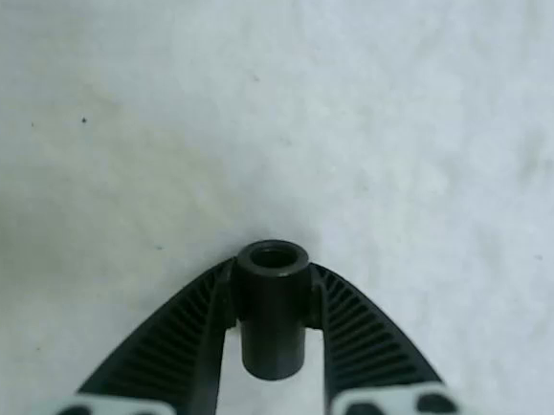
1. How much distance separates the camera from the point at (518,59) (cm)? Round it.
12
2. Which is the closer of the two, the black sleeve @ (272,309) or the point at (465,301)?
black sleeve @ (272,309)
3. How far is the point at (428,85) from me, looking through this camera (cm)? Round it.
12
